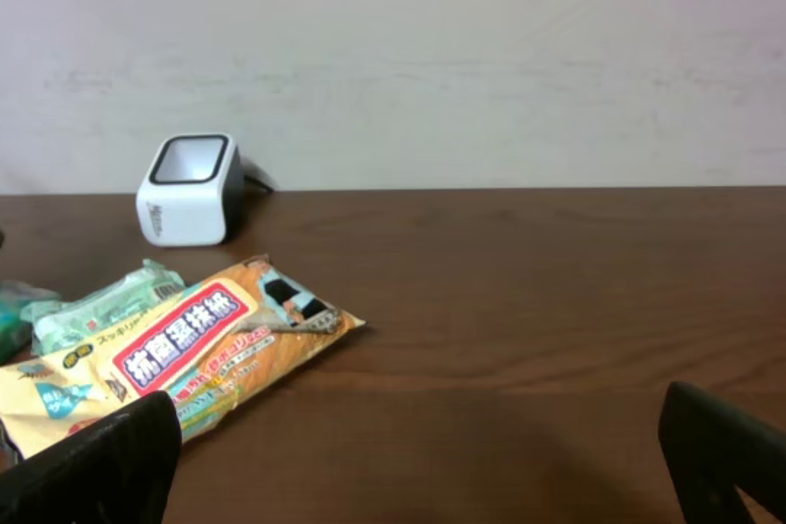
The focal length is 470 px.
the packet at pixel x=208, y=347 lateral offset from jaws ... left: 0.13m
forward reach from the fingertips to the packet at pixel x=208, y=347 ... 0.18m
